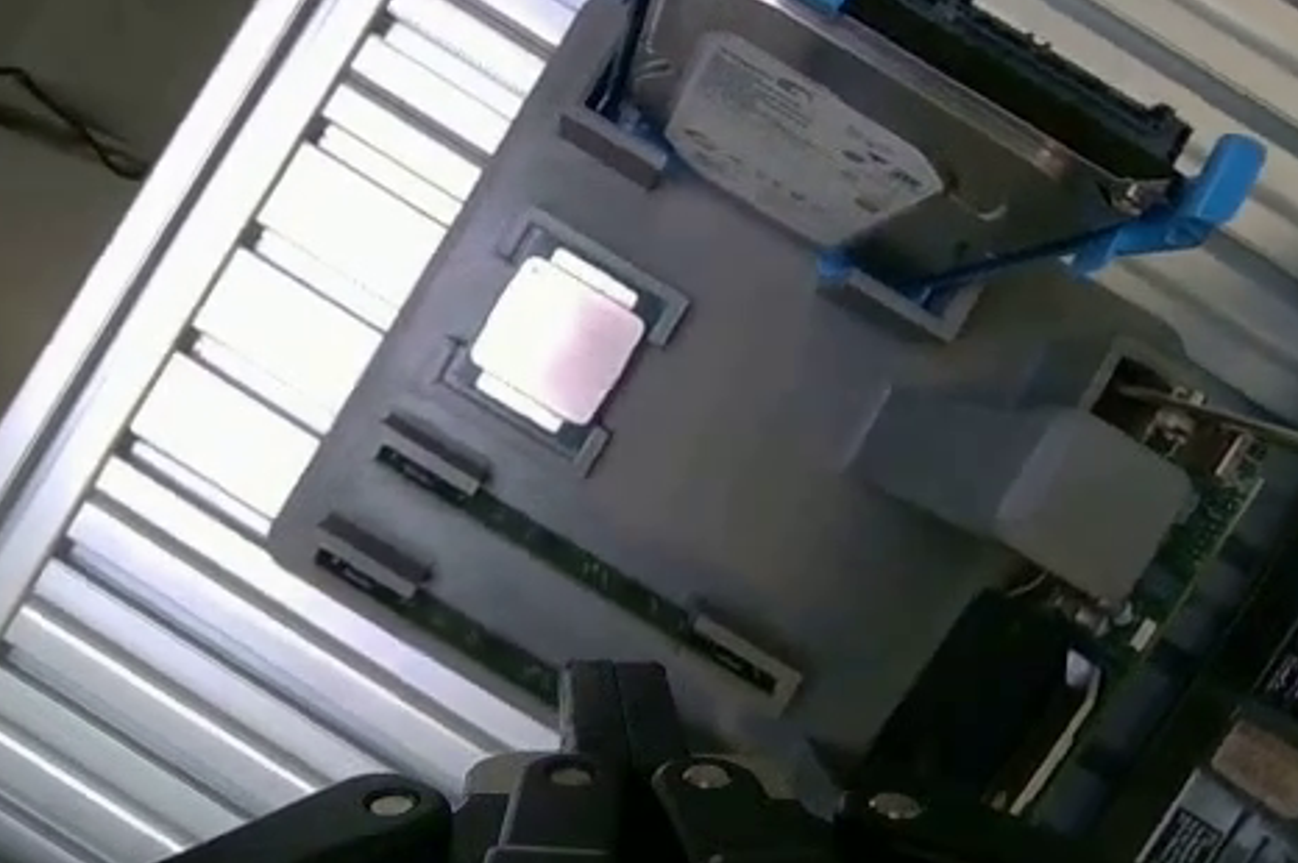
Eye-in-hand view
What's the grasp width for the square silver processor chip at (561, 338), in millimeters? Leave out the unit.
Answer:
42
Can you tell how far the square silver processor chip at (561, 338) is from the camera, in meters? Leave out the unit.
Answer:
0.328
